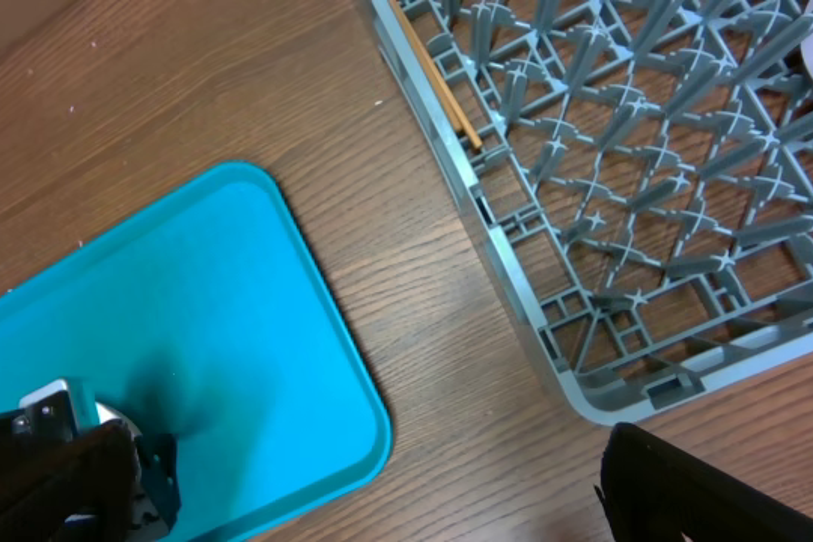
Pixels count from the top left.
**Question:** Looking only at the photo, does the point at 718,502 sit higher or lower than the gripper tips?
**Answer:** lower

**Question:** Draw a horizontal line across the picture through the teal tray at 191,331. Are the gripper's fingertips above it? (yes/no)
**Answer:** no

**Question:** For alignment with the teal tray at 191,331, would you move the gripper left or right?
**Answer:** left

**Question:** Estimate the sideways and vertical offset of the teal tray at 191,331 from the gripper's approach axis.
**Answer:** left 16.4 cm / down 16.9 cm

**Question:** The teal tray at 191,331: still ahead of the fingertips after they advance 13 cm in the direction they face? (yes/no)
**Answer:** yes

